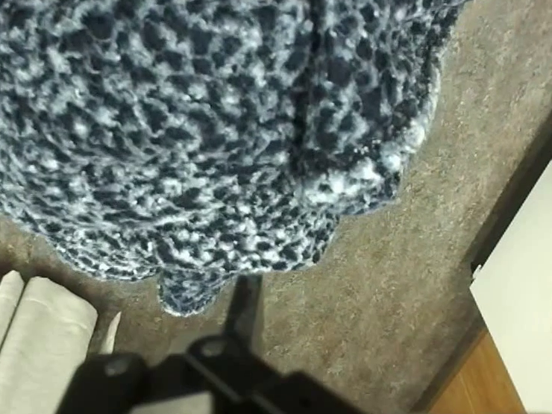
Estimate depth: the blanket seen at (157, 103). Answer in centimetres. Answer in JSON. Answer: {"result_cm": 22.6}
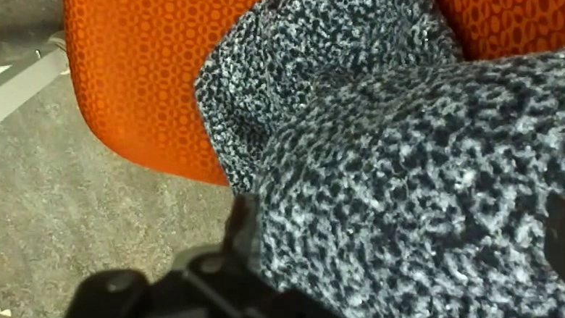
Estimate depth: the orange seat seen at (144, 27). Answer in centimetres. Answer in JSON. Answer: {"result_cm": 70.0}
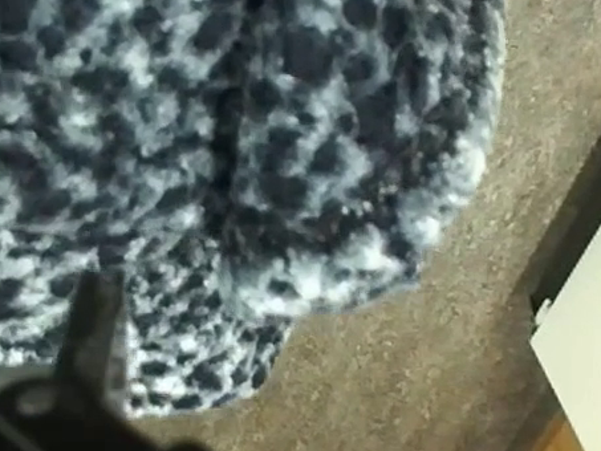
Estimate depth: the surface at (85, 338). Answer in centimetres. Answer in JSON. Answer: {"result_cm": 13.2}
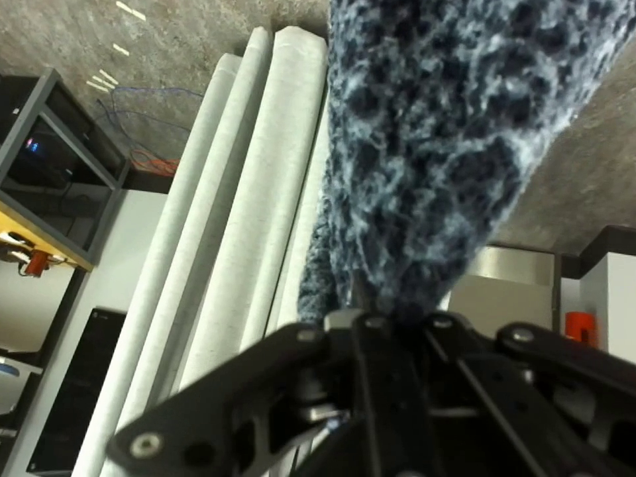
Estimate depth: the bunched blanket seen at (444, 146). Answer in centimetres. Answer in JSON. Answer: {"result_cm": 14.5}
